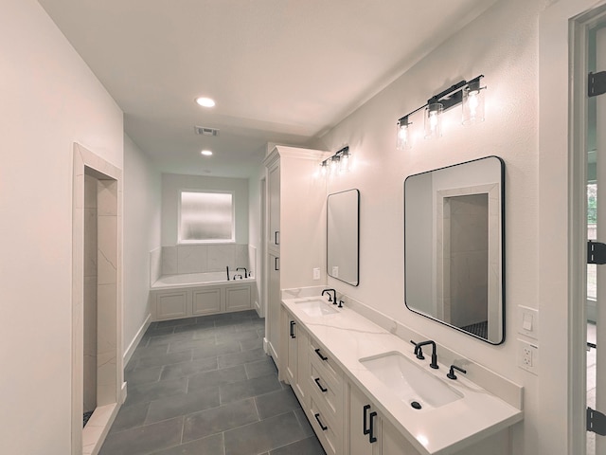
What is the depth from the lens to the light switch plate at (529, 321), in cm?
104.3
